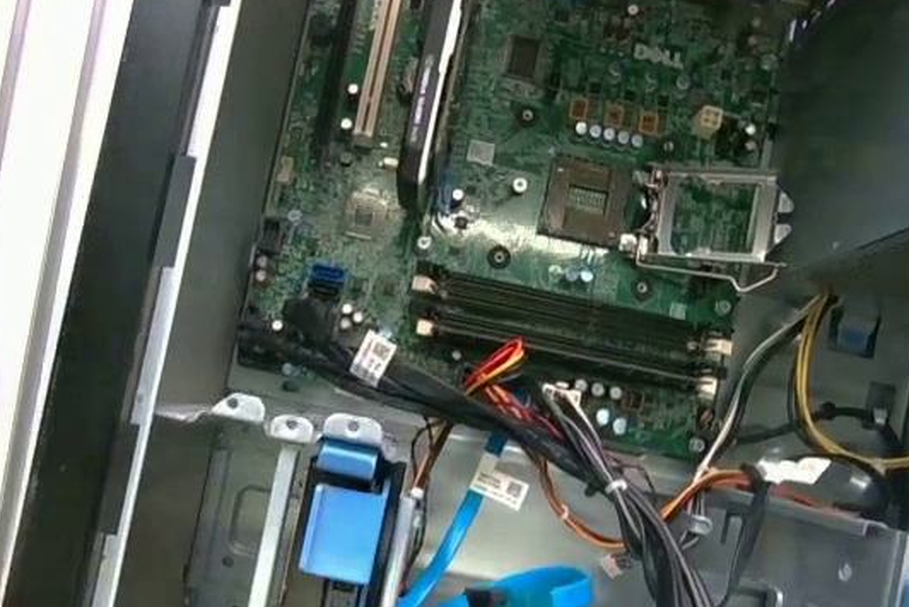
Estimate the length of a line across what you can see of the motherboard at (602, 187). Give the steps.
Actual span ≈ 25.0 cm
Endpoints: (289, 110), (787, 233)
Apparent span = √((787 − 289)² + (233 − 110)²) = 513 px
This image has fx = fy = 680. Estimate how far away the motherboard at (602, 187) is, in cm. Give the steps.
Distance = focal length × actual span / apparent span = 680 × 25.0 / 513 = 33.1 cm
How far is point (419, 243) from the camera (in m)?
0.34
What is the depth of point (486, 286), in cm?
33.3
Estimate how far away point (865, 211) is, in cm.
26.5
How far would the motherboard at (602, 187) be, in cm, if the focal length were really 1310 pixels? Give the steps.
Distance = focal length × actual span / apparent span = 1310 × 25.0 / 513 = 63.8 cm
